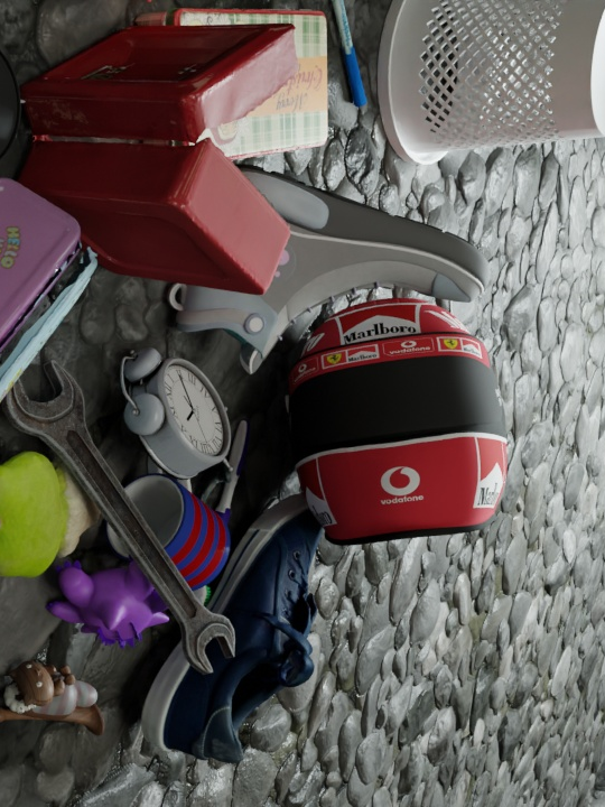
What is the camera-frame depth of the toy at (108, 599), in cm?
79.2
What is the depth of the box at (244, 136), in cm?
82.3
